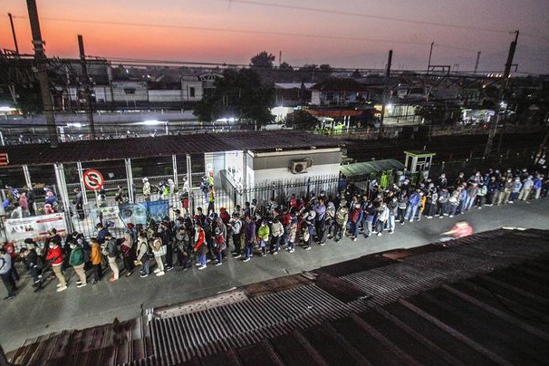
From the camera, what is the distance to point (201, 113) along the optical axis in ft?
108

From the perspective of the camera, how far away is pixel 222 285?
9.65 meters

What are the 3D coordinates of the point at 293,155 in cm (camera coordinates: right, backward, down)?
(94, -1555, -139)

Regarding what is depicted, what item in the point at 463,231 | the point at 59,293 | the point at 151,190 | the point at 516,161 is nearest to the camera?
the point at 59,293

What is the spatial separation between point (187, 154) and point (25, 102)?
3033cm

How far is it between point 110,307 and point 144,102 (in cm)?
4793

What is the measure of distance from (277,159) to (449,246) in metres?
8.62

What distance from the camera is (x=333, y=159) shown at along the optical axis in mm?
16585

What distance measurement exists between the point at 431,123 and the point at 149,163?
37.1 metres

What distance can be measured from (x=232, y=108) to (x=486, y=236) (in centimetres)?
2689

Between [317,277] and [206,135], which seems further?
[206,135]

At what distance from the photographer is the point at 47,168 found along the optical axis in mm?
25229

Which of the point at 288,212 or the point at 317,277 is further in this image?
the point at 288,212

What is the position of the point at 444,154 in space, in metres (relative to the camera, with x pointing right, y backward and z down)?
(17.56, -32.93, -2.94)

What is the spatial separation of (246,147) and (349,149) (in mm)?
20004

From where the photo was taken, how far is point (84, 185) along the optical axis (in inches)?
564

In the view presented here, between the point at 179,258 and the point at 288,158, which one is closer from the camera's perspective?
the point at 179,258

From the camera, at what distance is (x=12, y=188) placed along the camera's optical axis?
49.4ft

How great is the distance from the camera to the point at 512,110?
176 ft

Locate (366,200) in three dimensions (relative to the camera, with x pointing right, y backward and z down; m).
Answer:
(3.99, -13.62, 0.78)

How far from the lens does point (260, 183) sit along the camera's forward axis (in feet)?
49.7

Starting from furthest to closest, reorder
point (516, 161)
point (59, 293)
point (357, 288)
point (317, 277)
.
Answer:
point (516, 161), point (59, 293), point (317, 277), point (357, 288)

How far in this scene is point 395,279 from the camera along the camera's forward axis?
19.5ft
